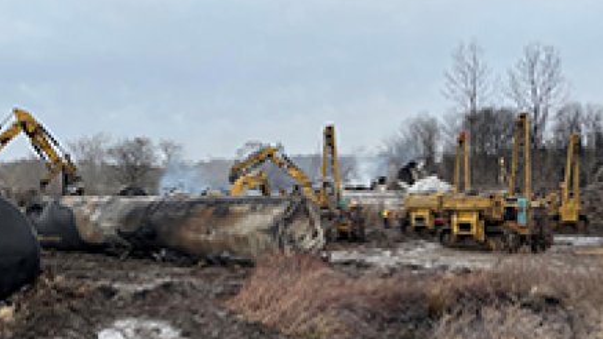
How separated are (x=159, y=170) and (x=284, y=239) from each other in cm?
5320

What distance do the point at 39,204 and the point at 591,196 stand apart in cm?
2870

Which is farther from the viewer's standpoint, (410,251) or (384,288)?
(410,251)

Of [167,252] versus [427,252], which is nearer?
[167,252]

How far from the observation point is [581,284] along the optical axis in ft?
29.4

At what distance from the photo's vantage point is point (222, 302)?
30.7ft

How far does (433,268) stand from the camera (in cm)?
1442

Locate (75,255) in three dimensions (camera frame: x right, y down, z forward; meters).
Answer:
(-5.53, 2.10, 15.16)

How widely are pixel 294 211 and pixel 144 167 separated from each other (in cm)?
4681

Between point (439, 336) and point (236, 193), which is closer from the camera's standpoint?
point (439, 336)

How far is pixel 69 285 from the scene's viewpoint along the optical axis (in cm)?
955

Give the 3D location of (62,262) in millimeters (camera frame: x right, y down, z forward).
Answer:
(-5358, 2090, 13922)

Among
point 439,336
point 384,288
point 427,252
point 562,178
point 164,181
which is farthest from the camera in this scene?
point 164,181

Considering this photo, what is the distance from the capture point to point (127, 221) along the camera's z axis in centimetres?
1436

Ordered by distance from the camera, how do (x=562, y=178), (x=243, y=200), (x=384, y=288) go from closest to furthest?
(x=384, y=288) → (x=243, y=200) → (x=562, y=178)

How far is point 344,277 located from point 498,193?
1116 cm

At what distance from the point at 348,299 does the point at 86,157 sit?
60.7 meters

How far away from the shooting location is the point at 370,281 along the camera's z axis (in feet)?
30.7

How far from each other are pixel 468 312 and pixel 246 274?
487cm

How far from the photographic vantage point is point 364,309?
8.17 meters

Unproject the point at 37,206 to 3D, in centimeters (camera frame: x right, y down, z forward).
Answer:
(-702, 97, 1656)

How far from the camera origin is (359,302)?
8252 millimetres

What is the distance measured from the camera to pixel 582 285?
892 centimetres
